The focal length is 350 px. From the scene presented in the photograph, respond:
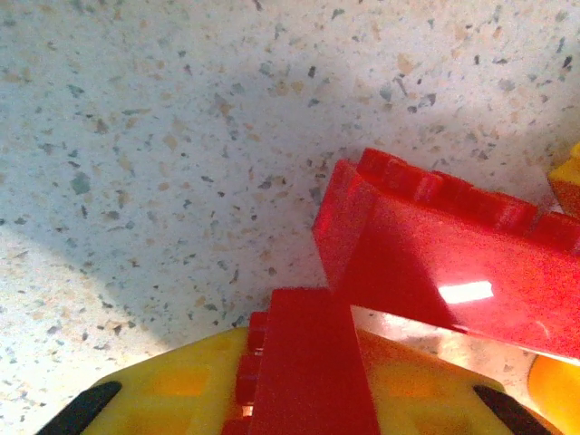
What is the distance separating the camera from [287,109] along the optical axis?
3.06 inches

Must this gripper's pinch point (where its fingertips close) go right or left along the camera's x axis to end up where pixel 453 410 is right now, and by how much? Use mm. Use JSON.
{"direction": "right", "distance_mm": 25}

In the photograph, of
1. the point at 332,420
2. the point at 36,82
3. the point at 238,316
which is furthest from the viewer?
the point at 238,316

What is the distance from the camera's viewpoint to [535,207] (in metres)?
0.062

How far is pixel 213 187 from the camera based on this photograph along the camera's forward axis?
3.24 inches

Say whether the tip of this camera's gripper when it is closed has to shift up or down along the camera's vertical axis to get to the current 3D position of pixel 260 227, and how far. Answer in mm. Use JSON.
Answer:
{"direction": "up", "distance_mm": 32}

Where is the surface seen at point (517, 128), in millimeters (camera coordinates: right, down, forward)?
(53, -21, 81)

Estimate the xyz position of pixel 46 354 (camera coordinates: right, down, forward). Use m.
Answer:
(-0.066, 0.037, 0.095)

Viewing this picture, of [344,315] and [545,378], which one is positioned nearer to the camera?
[344,315]

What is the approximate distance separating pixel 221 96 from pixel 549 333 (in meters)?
0.078

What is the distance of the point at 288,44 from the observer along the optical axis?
0.074m

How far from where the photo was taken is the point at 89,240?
0.085 m

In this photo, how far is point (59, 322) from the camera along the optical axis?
92 mm

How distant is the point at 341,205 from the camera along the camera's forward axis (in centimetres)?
6.6

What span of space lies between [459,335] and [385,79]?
0.073 metres

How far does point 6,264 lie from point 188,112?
0.059 m

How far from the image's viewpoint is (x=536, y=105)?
3.15 inches

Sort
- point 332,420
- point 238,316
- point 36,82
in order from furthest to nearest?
point 238,316 → point 36,82 → point 332,420

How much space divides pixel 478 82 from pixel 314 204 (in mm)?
45

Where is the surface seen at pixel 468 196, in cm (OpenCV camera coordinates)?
(3.1, -0.4, 6.1)

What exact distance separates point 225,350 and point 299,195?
0.126 ft

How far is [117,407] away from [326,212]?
0.168 ft

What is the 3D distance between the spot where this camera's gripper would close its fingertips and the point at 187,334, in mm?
29

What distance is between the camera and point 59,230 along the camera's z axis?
84 millimetres

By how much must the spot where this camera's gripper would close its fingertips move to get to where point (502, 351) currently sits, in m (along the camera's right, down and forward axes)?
(0.061, 0.005, 0.009)

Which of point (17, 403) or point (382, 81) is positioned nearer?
point (382, 81)

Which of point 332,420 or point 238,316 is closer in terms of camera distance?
point 332,420
